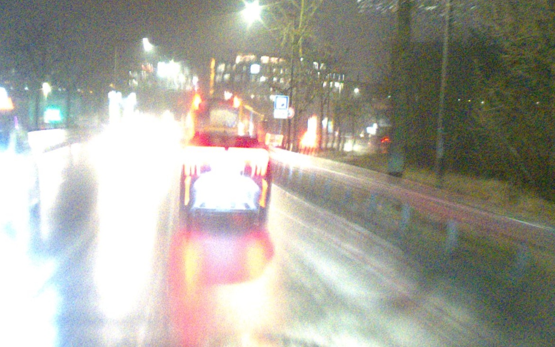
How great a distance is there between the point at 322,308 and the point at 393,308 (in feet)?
2.09

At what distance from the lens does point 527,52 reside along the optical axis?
63.1 feet

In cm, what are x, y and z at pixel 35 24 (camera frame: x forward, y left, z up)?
(3704, 1185, 696)

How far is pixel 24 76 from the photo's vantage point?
36.9 meters

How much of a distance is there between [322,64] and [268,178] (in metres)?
14.6

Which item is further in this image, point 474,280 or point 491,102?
point 491,102

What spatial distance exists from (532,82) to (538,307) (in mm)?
15226

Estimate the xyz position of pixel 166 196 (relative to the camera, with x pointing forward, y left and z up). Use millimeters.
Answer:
(13479, 1947, -394)

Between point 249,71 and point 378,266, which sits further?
point 249,71

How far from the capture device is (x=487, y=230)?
8.19 meters

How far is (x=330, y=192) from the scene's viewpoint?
2064cm

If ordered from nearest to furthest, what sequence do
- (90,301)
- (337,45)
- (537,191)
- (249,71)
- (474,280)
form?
1. (90,301)
2. (474,280)
3. (537,191)
4. (337,45)
5. (249,71)

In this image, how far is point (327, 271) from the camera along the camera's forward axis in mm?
8794

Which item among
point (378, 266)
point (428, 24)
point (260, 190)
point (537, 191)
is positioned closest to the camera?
point (378, 266)

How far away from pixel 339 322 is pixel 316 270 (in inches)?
91.4

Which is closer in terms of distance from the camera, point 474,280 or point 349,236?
point 474,280

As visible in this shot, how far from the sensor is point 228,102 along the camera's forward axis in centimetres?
3531

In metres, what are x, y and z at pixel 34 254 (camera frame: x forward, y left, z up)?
(9.58, 3.05, -0.97)

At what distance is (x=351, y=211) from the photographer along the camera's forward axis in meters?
15.0

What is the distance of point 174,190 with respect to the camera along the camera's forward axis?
13437 millimetres

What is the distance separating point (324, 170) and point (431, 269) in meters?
9.11

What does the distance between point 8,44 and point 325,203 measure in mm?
23921

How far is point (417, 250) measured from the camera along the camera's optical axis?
10448 mm
